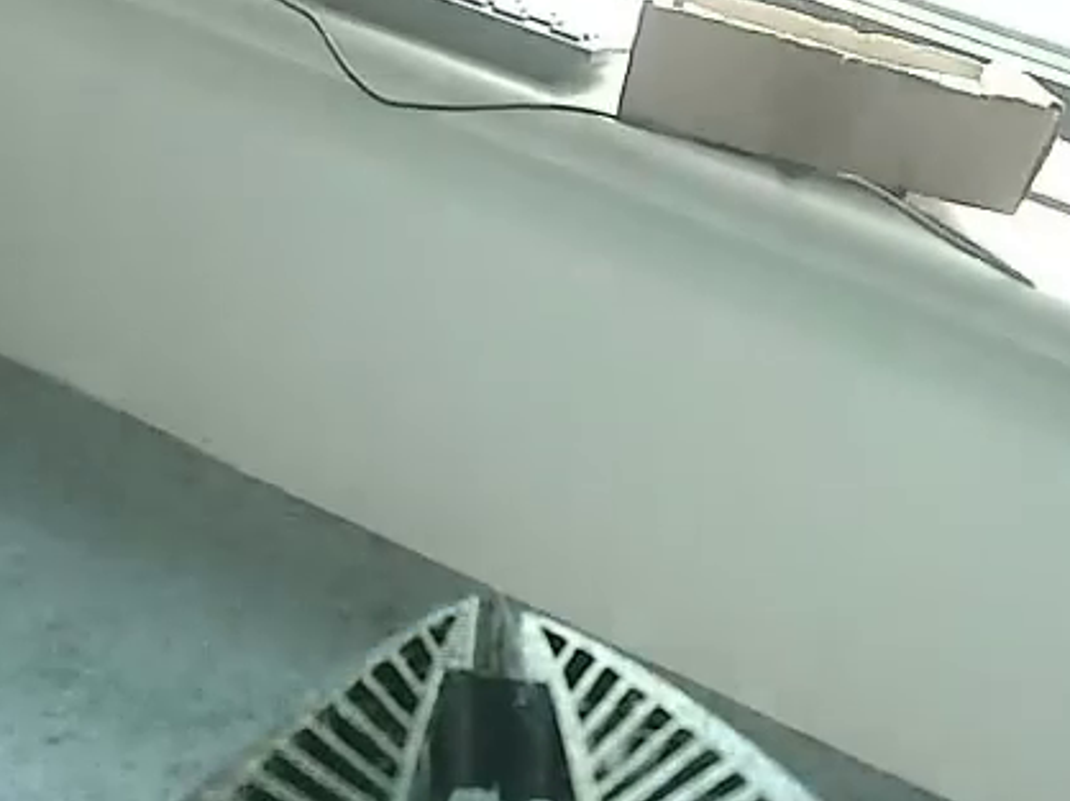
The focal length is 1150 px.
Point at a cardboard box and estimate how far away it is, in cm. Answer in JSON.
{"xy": [828, 93], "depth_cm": 45.9}
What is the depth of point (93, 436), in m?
0.62
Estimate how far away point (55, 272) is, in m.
0.66
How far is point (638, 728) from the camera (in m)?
0.10
